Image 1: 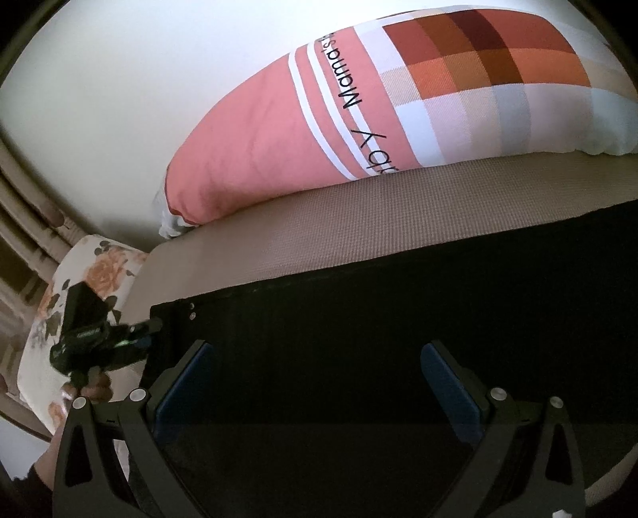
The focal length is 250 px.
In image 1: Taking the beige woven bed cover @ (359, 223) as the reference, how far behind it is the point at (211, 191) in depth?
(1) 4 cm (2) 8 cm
(2)
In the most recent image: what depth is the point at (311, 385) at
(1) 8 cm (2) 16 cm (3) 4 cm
(2)
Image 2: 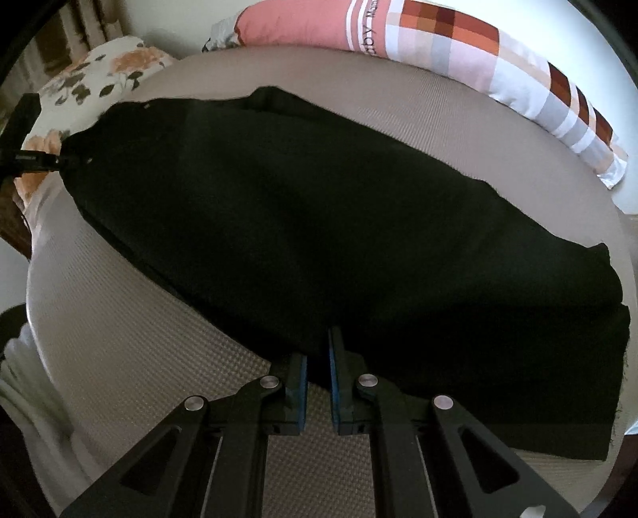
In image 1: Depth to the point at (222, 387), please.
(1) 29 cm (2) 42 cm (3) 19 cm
(3)
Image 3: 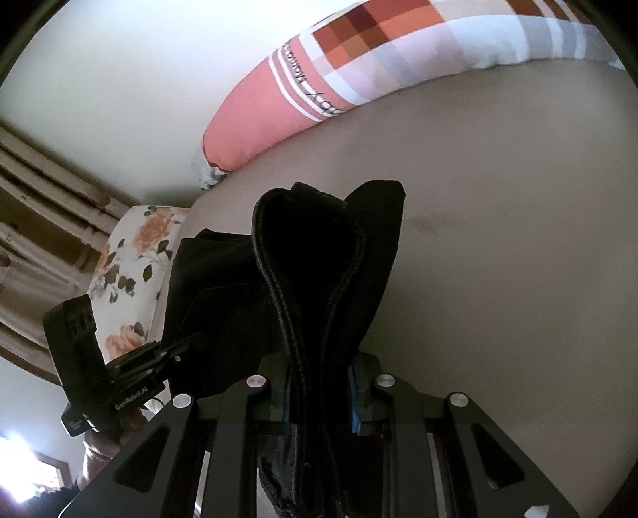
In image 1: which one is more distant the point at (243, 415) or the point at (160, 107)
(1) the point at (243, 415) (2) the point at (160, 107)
(2)
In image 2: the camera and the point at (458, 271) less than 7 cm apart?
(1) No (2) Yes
(1)
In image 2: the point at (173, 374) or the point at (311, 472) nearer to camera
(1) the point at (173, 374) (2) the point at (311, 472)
(2)
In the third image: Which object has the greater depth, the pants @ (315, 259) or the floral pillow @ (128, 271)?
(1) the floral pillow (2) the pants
(1)
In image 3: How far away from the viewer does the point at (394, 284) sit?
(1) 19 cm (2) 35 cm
(1)
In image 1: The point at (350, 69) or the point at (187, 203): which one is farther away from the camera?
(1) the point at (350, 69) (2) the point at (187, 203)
(2)
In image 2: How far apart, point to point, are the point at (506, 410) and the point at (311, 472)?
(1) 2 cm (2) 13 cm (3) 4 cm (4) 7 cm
(2)
